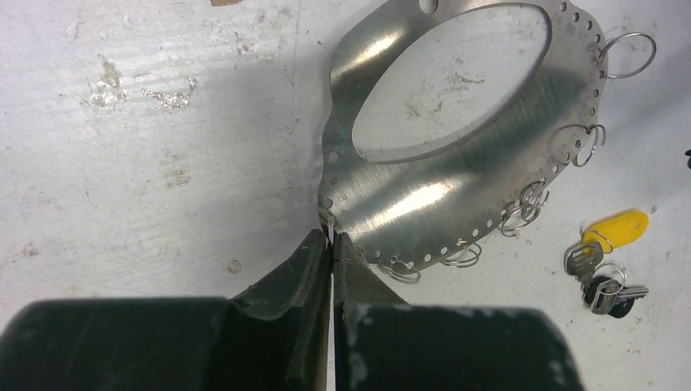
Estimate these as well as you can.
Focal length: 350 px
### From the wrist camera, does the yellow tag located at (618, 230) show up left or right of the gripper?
Right for the yellow tag located at (618, 230).

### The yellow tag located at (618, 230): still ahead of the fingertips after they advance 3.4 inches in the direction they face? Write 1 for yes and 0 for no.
0

